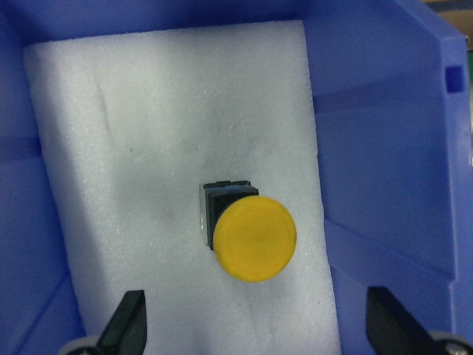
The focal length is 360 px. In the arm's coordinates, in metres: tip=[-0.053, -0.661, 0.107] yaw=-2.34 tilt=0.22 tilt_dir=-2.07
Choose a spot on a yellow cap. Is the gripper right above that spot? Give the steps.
Yellow cap: pixel (255, 230)
Going straight down, the gripper lands at: (220, 251)
Gap right in the picture ≈ 0.001 m
Gap up in the picture ≈ 0.030 m
Picture right, in the arm's axes = (cos(yaw), sin(yaw)) = (cos(-2.34), sin(-2.34)) = (-0.696, -0.718)
Picture up, in the arm's axes = (-sin(yaw), cos(yaw)) = (0.718, -0.696)
Move = gap right * picture right + gap up * picture up = 0.001 * (-0.696, -0.718) + 0.030 * (0.718, -0.696) = (0.021, -0.022) m
New position = tip + move = (-0.053, -0.661) + (0.021, -0.022) = (-0.032, -0.683) m
Length of the move = sqrt(0.021^2 + (-0.022)^2) = 0.030 m
Lined up (within 0.02 m)? 0.030 >= 0.02, so no
